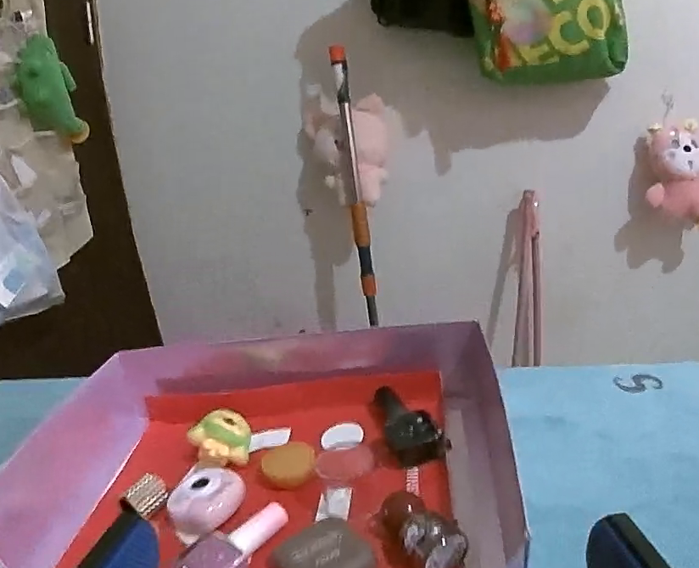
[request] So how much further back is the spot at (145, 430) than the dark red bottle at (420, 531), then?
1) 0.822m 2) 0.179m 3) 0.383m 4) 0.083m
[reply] 2
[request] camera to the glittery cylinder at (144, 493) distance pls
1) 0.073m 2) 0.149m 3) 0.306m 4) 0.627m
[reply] 3
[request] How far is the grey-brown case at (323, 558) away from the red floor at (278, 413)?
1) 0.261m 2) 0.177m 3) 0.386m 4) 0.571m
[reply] 2
